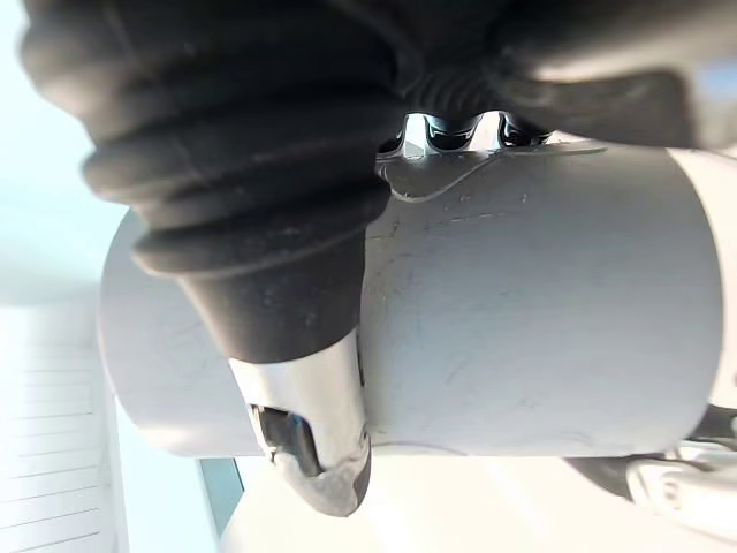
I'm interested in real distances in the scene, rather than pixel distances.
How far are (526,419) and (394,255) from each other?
5.2 centimetres

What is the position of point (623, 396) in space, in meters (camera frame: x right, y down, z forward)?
(0.063, 0.026, 0.084)

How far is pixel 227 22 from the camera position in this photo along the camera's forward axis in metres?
0.04

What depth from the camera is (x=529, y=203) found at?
85 millimetres

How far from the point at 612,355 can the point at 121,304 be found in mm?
123

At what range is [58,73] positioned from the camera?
0.04 m

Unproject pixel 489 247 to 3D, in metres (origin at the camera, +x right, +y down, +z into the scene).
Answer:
(0.031, -0.010, 0.082)

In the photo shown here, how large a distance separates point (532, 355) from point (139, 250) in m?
0.08

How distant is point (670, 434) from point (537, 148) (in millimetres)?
82

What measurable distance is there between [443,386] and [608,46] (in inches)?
2.71

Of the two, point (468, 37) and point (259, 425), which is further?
point (259, 425)

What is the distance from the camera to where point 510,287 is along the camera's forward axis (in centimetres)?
8.2

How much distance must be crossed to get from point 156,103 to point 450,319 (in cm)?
6.8

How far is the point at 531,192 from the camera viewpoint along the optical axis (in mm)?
86

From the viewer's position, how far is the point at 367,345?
3.38 inches

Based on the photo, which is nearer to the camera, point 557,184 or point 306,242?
point 306,242

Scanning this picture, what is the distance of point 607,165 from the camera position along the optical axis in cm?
8.9

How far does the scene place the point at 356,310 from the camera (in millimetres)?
68

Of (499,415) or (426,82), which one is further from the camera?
(499,415)

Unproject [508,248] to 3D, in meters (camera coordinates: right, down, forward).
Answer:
(0.035, -0.010, 0.082)

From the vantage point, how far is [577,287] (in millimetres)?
81
